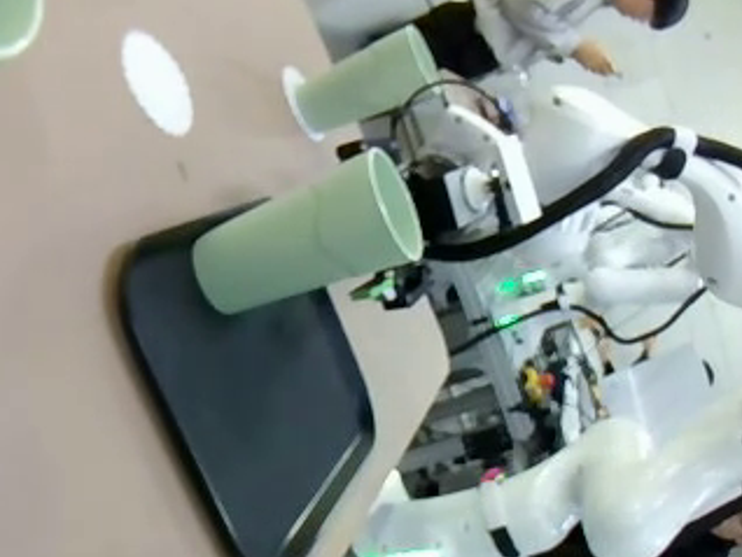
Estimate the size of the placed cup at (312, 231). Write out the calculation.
Physical span ≈ 16.9 cm
Edges: (196, 270), (409, 199)
Apparent span = √((409 − 196)² + (270 − 199)²) = 225 px
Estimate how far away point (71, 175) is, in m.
0.519
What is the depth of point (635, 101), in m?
4.925
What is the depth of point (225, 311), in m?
0.649
